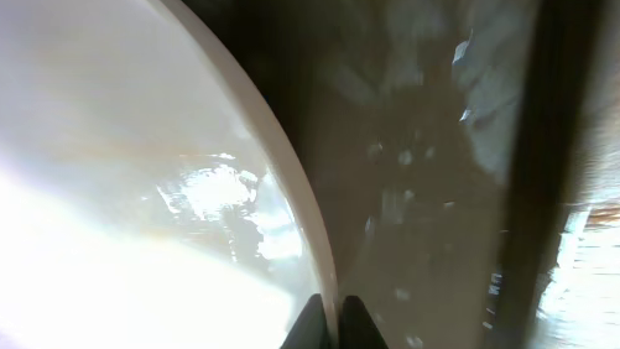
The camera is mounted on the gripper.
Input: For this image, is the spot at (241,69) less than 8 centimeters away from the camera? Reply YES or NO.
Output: NO
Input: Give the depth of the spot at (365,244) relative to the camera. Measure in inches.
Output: Close to 5.1 inches.
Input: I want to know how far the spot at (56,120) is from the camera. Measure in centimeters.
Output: It's roughly 12.5 centimeters from the lens.
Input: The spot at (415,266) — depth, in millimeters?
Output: Its depth is about 128 millimeters.
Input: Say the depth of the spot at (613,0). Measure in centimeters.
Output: Close to 9.0 centimeters.
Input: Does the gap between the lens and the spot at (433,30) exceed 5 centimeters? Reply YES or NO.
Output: YES
